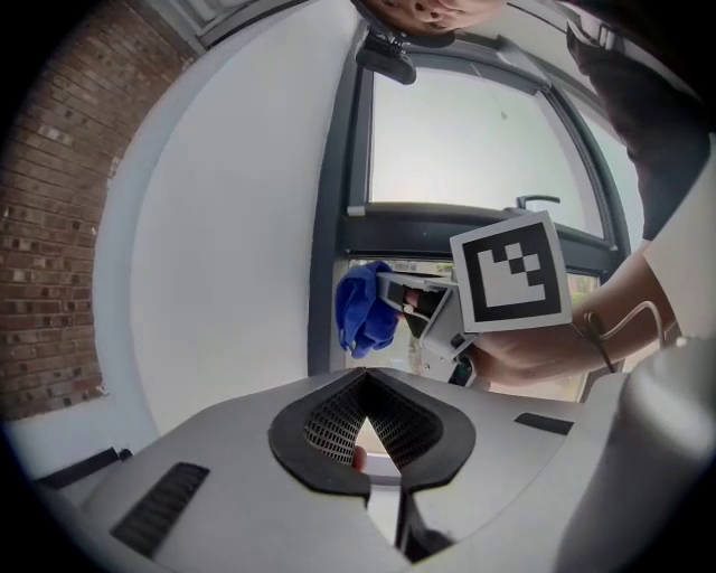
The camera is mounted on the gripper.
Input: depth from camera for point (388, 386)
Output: Around 7.9cm
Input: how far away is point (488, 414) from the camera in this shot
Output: Around 4.7cm
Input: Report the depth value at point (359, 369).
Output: Around 9.8cm
